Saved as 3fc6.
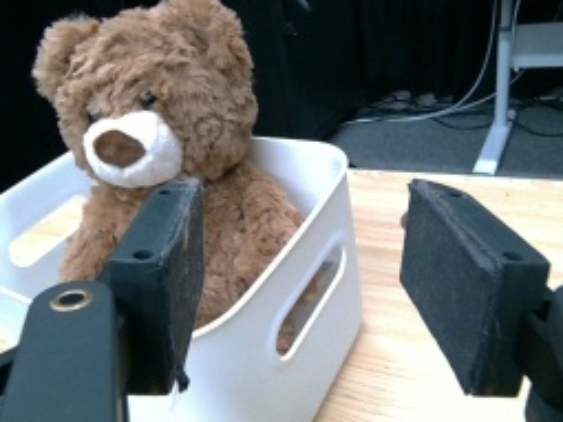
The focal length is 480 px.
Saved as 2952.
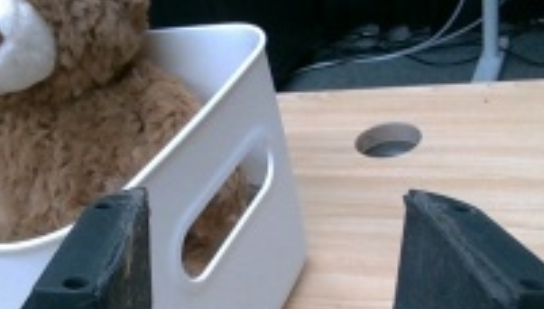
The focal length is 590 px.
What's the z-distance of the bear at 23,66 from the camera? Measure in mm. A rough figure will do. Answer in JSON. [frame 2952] {"value_mm": 272}
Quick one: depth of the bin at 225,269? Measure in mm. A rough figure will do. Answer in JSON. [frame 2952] {"value_mm": 261}
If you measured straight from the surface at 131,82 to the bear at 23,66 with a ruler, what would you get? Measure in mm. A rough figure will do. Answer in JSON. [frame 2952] {"value_mm": 62}
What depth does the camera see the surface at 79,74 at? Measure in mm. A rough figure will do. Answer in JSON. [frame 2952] {"value_mm": 300}
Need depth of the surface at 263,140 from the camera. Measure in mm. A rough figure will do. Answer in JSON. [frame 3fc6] {"value_mm": 346}
